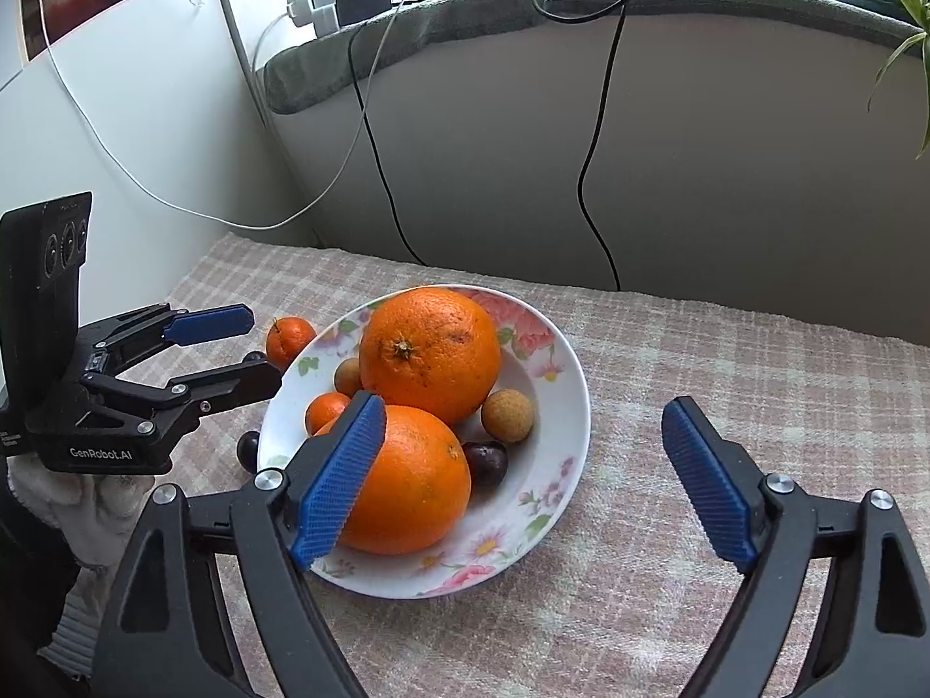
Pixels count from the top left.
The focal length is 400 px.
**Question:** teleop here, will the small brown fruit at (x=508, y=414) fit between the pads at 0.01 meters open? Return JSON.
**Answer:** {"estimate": false}

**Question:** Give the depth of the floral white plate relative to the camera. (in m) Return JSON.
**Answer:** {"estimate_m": 0.147}

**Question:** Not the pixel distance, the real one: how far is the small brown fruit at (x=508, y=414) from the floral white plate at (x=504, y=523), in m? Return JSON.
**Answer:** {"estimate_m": 0.052}

